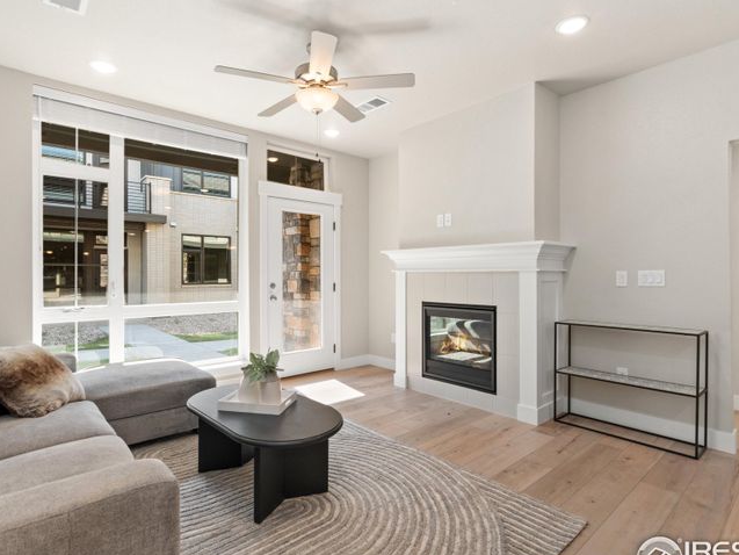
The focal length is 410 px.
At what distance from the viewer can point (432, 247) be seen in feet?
12.6

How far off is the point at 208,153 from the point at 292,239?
49.8 inches

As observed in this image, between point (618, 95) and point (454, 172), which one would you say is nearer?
point (618, 95)

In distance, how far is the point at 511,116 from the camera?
3.45 metres

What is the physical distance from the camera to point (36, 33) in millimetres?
2488

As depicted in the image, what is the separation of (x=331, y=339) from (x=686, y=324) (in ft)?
11.2

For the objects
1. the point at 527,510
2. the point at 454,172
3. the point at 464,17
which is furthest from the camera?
the point at 454,172

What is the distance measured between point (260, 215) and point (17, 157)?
203cm

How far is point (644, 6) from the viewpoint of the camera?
2376 mm

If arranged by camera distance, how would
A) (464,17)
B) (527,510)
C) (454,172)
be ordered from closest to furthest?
(527,510) → (464,17) → (454,172)

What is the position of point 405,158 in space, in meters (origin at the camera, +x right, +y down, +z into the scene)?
(0.36, -1.24, 4.32)

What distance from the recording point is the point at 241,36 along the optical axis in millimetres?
2571

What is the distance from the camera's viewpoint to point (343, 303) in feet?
16.9

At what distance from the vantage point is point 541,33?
8.59ft

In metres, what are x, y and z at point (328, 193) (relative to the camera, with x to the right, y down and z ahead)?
(-0.50, -1.02, 4.99)

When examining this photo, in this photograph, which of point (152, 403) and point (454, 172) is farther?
point (454, 172)

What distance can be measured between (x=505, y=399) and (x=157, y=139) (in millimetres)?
3827

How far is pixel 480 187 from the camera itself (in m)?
3.65

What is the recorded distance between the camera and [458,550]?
172 centimetres

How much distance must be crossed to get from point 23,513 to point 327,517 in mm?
1318

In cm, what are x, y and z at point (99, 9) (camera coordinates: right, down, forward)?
(-153, -151, 227)

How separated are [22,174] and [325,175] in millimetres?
2956
